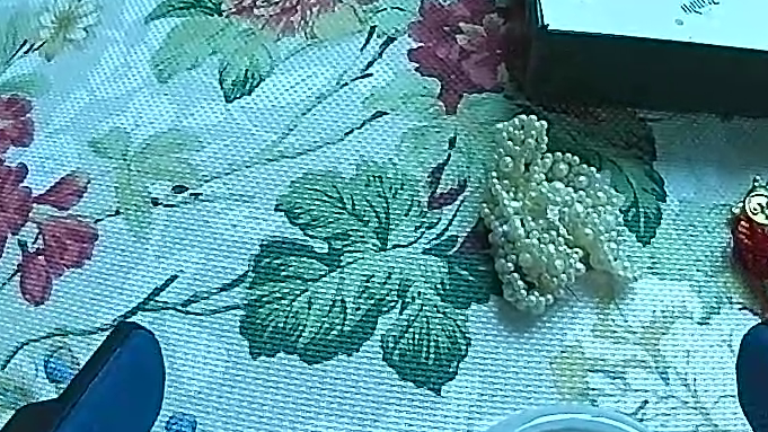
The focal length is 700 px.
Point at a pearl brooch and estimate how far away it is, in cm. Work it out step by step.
Position in the image: (549, 208)
Opposite edges: (522, 115), (572, 283)
Apparent size = √((572 − 522)² + (283 − 115)²) = 175 px
Actual size ≈ 4.8 cm
Distance = focal length × actual size / apparent size = 700 × 4.8 / 175 = 19.2 cm
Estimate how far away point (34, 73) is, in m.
0.216
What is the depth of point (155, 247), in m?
0.185
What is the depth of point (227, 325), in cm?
17.5
